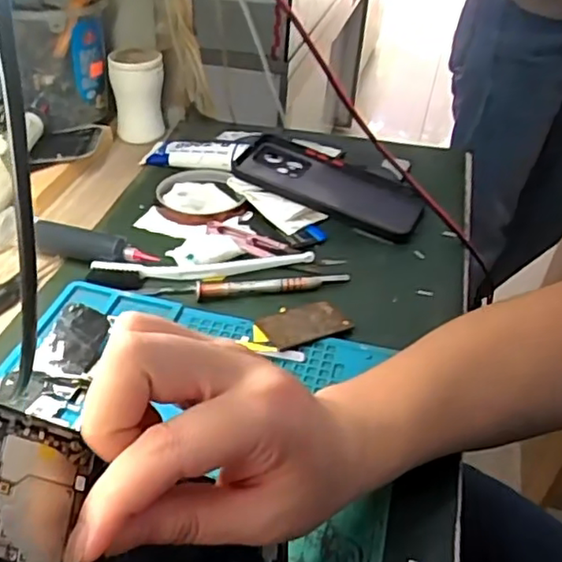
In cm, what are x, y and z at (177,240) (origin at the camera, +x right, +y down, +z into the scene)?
(-8.6, -3.4, 52.0)

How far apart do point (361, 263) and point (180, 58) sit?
30.8cm

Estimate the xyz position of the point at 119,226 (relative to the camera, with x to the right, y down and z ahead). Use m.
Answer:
(-0.138, -0.047, 0.534)

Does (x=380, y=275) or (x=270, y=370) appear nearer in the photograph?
(x=270, y=370)

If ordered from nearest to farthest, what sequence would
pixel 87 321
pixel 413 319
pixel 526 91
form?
1. pixel 87 321
2. pixel 413 319
3. pixel 526 91

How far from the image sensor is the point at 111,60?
618 millimetres

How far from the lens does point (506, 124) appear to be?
0.99 meters

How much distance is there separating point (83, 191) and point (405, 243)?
295 millimetres

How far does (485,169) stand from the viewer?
40.99 inches

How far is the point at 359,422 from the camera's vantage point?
0.879 feet

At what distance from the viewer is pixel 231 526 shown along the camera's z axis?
0.724ft

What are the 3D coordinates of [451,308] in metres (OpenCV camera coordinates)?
(0.122, 0.020, 0.466)

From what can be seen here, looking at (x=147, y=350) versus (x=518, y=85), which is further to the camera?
(x=518, y=85)

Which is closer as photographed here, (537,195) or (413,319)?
(413,319)

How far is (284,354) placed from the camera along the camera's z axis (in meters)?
0.41

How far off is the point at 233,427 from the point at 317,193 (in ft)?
1.21

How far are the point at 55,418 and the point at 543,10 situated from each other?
828 millimetres

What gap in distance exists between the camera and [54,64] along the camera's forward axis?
601mm

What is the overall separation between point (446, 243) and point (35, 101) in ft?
1.34

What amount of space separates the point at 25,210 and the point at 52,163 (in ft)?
1.41

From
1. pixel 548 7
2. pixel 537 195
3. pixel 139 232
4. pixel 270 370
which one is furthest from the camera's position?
pixel 537 195

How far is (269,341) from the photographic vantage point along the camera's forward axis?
16.53 inches

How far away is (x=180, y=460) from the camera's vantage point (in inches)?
7.78
